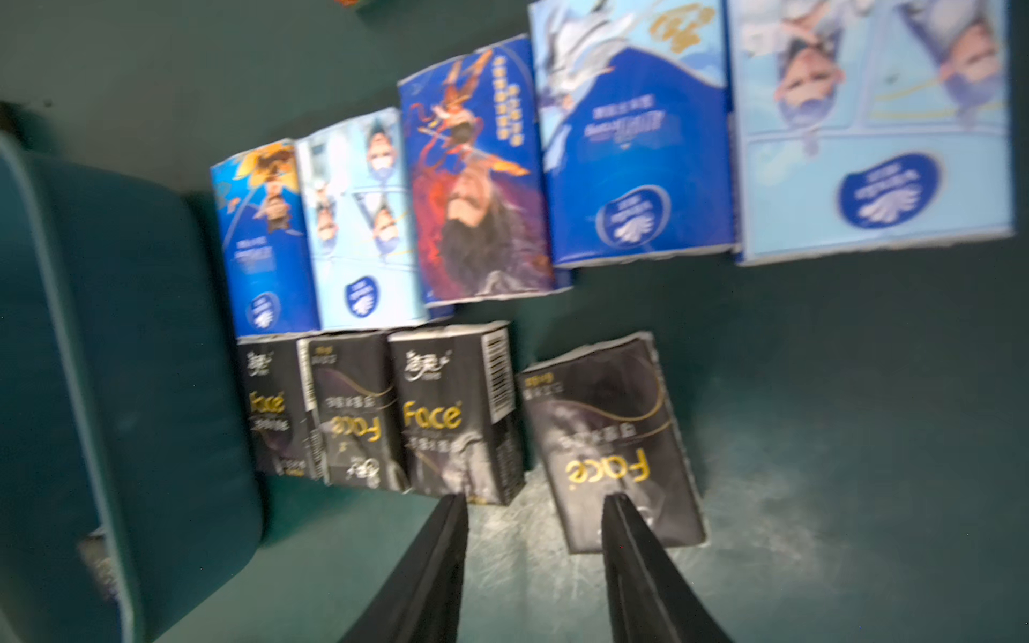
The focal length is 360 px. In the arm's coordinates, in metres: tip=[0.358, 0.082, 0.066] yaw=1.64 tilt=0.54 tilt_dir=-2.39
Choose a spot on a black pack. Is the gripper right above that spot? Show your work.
Black pack: pixel (452, 363)
Going straight down, the gripper lands at: (553, 470)
Gap right in the picture ≈ -0.039 m
Gap up in the picture ≈ 0.033 m
Picture right, in the arm's axes = (cos(yaw), sin(yaw)) = (cos(1.64), sin(1.64)) = (-0.069, 0.998)
Picture up, in the arm's axes = (-sin(yaw), cos(yaw)) = (-0.998, -0.069)
Move = gap right · picture right + gap up · picture up = -0.039 · (-0.069, 0.998) + 0.033 · (-0.998, -0.069) = (-0.030, -0.041) m
Target = tip + move = (0.358, 0.082) + (-0.030, -0.041) = (0.328, 0.041) m
Length of the move = √((-0.030)² + (-0.041)²) = 0.051 m
Lined up (within 0.02 m)? 0.051 ≥ 0.02, so no
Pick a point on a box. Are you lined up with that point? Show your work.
Box: pixel (598, 405)
Going straight down, the gripper lands at: (553, 470)
Gap right in the picture ≈ 0.016 m
Gap up in the picture ≈ 0.023 m
Picture right, in the arm's axes = (cos(yaw), sin(yaw)) = (cos(1.64), sin(1.64)) = (-0.069, 0.998)
Picture up, in the arm's axes = (-sin(yaw), cos(yaw)) = (-0.998, -0.069)
Move = gap right · picture right + gap up · picture up = 0.016 · (-0.069, 0.998) + 0.023 · (-0.998, -0.069) = (-0.024, 0.014) m
Target = tip + move = (0.358, 0.082) + (-0.024, 0.014) = (0.334, 0.096) m
Length of the move = √((-0.024)² + 0.014²) = 0.028 m
Lined up (within 0.02 m)? 0.028 ≥ 0.02, so no
